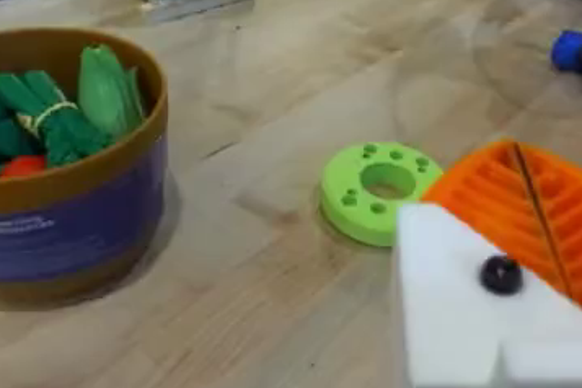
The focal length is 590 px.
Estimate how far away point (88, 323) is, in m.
0.313
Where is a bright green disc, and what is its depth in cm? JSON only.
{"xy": [379, 176], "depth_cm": 41.7}
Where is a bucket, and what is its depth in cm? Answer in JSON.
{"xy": [38, 237], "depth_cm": 27.6}
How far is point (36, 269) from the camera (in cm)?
29.1
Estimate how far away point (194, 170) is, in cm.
41.6
